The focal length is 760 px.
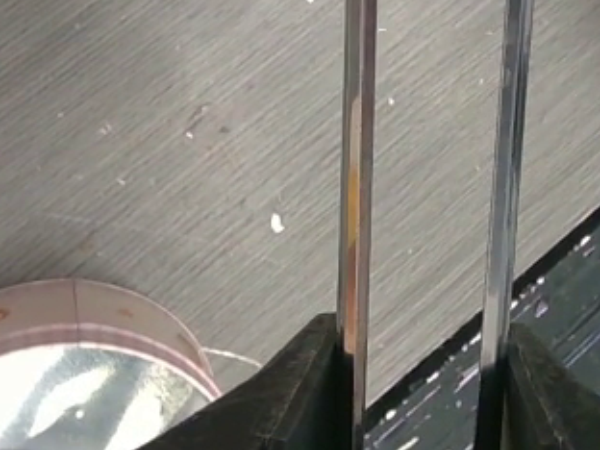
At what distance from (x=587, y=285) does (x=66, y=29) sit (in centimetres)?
30.4

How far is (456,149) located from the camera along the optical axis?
0.38 meters

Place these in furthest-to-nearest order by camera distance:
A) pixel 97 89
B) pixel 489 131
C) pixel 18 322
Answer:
pixel 489 131 → pixel 97 89 → pixel 18 322

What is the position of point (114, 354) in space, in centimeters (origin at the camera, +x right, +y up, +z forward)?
(-6.7, -4.8, 29.1)

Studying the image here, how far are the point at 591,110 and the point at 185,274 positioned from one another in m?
0.23

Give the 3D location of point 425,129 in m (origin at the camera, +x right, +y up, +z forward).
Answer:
(0.063, 0.047, 0.371)

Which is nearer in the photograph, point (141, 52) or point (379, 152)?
point (141, 52)

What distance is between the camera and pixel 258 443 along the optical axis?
0.09 metres

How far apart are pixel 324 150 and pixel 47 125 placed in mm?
117

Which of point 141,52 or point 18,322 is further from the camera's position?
point 141,52

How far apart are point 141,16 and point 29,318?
0.13m

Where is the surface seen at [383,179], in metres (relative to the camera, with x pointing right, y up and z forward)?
(0.042, 0.022, 0.371)

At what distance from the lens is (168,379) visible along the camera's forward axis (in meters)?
0.30

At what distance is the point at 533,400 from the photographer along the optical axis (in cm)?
9.6

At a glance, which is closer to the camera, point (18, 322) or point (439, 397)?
point (18, 322)

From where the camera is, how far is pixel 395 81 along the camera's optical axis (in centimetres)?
35.9

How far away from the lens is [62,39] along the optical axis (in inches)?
12.40

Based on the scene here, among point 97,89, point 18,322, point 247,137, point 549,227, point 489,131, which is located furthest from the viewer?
point 549,227

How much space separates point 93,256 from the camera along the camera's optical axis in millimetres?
342

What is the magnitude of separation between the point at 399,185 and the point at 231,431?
0.962 ft

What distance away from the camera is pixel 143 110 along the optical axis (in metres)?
0.33

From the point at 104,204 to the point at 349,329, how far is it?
224 mm

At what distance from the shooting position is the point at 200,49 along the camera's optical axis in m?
0.33
